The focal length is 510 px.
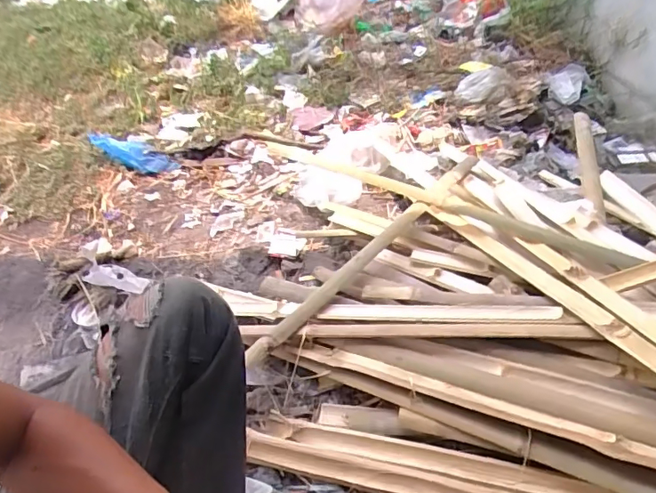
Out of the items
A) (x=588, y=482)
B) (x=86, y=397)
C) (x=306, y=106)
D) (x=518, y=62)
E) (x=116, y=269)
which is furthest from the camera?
(x=518, y=62)

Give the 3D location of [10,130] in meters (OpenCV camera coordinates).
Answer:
(-0.930, -0.340, 1.490)

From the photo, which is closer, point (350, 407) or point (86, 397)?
point (86, 397)

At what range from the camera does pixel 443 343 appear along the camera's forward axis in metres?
0.82

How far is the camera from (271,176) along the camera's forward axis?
4.460ft

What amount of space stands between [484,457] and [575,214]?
0.57 m

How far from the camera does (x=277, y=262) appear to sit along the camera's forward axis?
1.11 m

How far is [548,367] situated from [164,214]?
911 millimetres

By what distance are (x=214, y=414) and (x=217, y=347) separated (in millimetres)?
72

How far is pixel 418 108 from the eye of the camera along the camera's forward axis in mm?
1581

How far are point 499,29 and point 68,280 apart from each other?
1.65m

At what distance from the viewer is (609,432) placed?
0.67 metres

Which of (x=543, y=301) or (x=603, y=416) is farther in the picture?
(x=543, y=301)

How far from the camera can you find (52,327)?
39.24 inches

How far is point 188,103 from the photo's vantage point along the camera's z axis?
1.61 m

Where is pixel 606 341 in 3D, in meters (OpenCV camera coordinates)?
(0.408, 0.139, 0.746)

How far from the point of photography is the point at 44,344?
0.96 meters

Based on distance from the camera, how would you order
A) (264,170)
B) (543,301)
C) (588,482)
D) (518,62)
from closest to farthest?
1. (588,482)
2. (543,301)
3. (264,170)
4. (518,62)

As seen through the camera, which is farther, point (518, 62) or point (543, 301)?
point (518, 62)

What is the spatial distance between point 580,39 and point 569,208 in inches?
36.99

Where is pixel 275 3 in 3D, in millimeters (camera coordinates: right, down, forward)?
(-195, -894, 1872)

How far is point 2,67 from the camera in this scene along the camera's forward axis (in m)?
1.77

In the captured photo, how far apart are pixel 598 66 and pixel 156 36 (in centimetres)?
153.9
